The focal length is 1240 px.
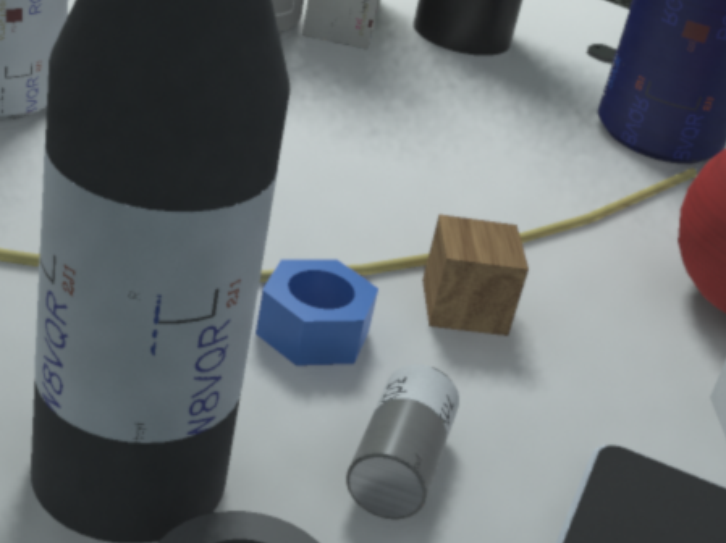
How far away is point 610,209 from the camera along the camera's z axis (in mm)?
581

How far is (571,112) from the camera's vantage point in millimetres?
675

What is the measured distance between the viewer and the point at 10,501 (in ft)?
1.21

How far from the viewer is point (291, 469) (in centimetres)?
40.1

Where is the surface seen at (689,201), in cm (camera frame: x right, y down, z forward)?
(13.6, -2.9, 51.3)

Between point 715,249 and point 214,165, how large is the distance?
26.6 cm

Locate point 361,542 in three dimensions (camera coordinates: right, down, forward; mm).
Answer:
(0, 83, 380)

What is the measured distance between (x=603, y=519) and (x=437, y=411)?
6.4 centimetres

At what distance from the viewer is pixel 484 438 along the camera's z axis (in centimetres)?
43.2

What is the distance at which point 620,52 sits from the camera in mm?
640

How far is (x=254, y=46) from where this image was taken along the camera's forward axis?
0.964 ft

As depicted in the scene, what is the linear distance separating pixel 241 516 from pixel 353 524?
46mm

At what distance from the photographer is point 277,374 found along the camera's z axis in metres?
0.44

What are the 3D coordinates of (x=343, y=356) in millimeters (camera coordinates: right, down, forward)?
(-7, 31, 450)

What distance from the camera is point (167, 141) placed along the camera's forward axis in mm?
290
